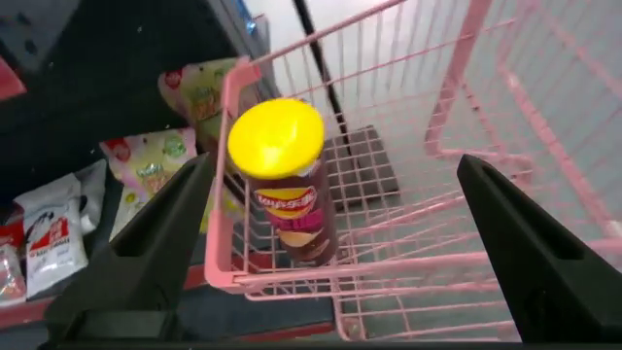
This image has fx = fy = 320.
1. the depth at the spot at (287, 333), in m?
Looks like 0.833 meters.
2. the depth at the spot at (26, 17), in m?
Looks like 0.202 meters.
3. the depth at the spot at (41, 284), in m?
Looks like 0.611 meters.
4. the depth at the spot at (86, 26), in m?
Looks like 0.483 meters.
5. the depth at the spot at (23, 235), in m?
Looks like 0.651 meters.
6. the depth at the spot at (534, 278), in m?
Looks like 0.081 meters.
